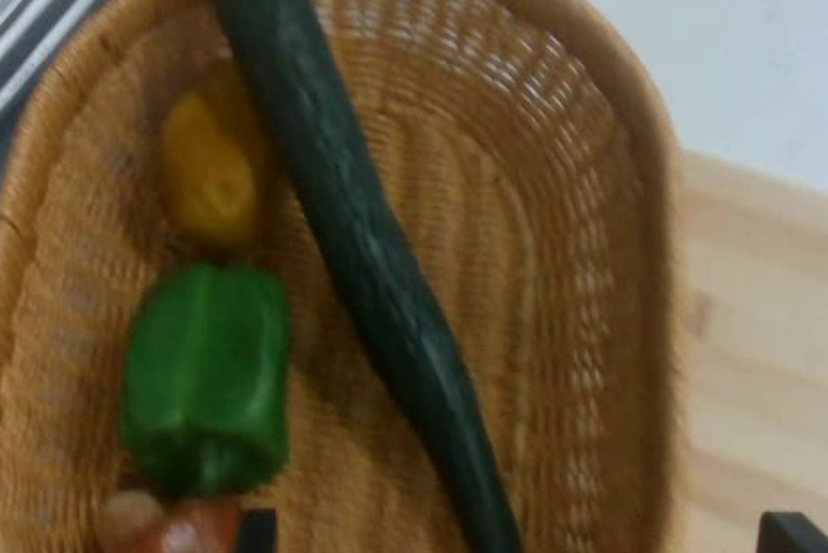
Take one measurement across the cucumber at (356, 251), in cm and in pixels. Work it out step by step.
True size ≈ 3.3 cm
Endpoints: (326, 264), (403, 232)
Apparent size = √((403 - 326)² + (264 - 232)²) = 83 px
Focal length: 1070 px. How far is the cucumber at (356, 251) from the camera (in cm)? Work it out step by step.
Depth = focal length × true size / apparent size = 1070 × 3.3 / 83 = 42.5 cm
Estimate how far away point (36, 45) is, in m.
0.667
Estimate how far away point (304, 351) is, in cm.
46.8
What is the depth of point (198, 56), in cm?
49.7
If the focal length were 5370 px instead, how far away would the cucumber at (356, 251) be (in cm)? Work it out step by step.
Depth = focal length × true size / apparent size = 5370 × 3.3 / 83 = 213.5 cm
